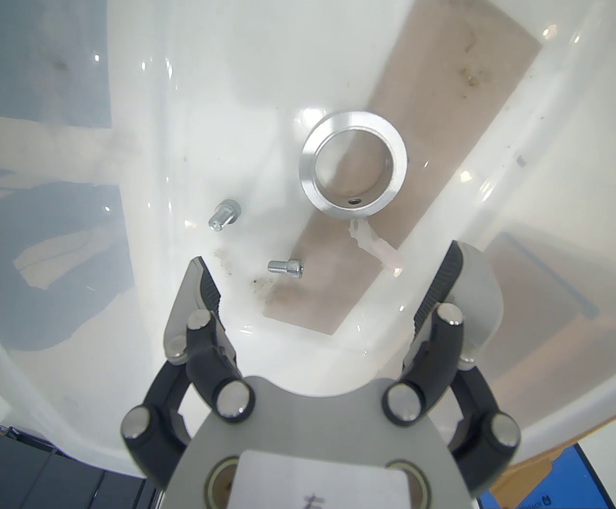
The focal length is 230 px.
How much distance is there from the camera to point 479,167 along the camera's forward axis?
116mm

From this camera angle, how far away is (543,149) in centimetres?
10.9

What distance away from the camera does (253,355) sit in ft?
0.736

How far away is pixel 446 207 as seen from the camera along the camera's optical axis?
0.131 meters

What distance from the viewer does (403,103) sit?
0.099 m

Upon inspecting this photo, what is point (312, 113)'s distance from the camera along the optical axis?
10.2cm

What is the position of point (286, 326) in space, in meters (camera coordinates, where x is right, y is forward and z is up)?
(-0.015, 0.196, -0.059)

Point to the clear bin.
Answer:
(544,159)

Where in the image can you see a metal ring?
[353, 166]

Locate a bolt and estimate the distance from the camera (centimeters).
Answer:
[286, 266], 15.0 centimeters

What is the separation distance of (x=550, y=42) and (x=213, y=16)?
0.141 metres

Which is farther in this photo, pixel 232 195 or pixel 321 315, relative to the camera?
pixel 321 315

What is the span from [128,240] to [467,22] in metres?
0.207

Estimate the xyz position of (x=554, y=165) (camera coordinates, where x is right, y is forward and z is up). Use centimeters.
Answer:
(13.6, 11.3, 4.8)

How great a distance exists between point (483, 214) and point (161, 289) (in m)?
0.223

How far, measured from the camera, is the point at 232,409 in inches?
2.24

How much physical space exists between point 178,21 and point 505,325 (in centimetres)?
21.4

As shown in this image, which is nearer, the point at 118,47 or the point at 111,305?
the point at 118,47

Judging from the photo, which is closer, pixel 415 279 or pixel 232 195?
pixel 232 195

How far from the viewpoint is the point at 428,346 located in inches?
2.80
